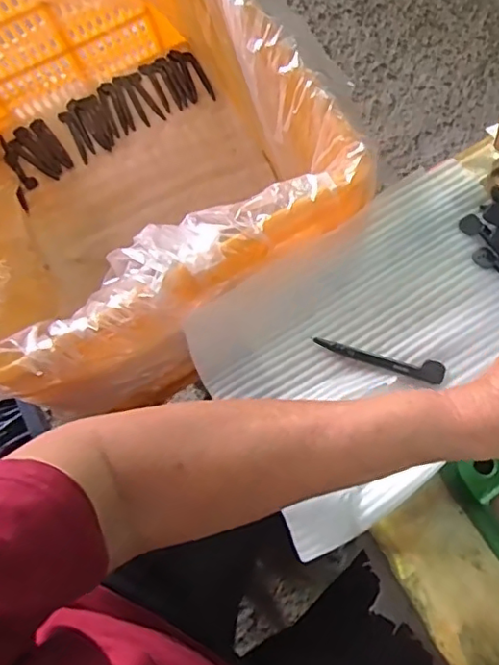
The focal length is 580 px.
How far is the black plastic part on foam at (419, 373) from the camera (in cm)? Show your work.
Edge pixels: (315, 344), (446, 370)
Actual size ≈ 10.0 cm
Apparent size = sqrt((446 - 315)^2 + (370 - 344)^2) = 134 px
Depth = focal length * actual size / apparent size = 580 * 10.0 / 134 = 43.3 cm
